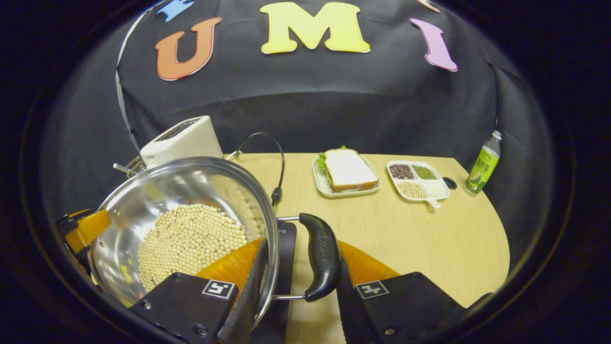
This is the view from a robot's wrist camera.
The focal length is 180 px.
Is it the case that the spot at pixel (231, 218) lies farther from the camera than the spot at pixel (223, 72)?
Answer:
Nope
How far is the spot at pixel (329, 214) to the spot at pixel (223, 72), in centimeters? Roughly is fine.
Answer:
57 centimetres
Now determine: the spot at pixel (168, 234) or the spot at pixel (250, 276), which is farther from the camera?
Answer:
The spot at pixel (168, 234)
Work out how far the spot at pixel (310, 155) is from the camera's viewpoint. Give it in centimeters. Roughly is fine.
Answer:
49 centimetres
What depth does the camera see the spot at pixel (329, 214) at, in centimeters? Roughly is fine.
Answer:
32 centimetres
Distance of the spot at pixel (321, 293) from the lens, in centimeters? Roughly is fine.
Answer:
8 centimetres
